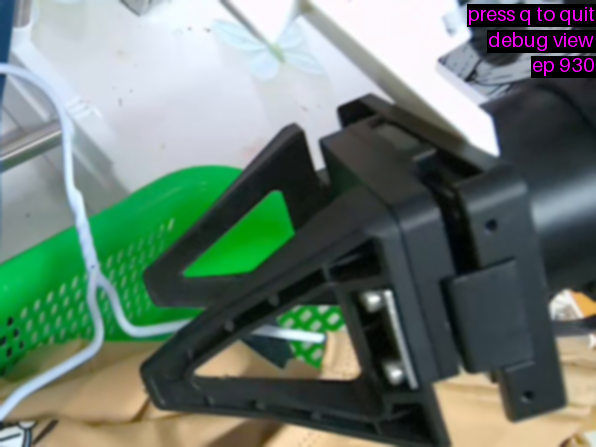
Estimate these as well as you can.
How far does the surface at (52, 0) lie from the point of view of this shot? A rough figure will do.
around 501 mm
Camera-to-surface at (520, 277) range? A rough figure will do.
around 163 mm
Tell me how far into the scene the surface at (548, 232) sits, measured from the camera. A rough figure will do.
around 184 mm
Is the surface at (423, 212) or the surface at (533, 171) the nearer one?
the surface at (423, 212)
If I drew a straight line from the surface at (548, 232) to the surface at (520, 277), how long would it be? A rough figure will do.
around 26 mm
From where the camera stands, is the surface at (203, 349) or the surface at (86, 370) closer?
the surface at (203, 349)
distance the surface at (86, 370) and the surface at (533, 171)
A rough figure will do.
around 180 mm
